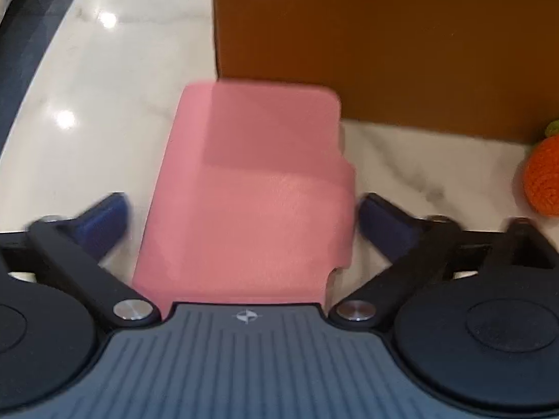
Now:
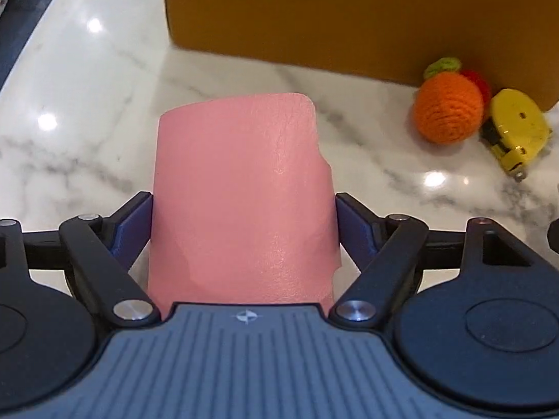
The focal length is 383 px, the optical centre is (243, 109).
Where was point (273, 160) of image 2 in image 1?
hidden
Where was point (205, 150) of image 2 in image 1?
hidden
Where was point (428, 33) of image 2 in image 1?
[545, 87]
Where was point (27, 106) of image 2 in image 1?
[33, 185]
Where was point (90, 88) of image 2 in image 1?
[115, 162]
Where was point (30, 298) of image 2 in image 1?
on the gripper
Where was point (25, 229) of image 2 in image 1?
hidden
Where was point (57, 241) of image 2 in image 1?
on the gripper
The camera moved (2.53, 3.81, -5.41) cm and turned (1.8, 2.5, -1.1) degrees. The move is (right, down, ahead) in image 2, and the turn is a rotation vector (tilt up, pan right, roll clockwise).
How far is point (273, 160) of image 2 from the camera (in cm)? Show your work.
Match in image 1: hidden, so can't triangulate
Estimated depth: about 12.7 cm
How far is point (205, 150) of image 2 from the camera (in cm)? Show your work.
Match in image 1: hidden, so can't triangulate
Estimated depth: about 13.1 cm
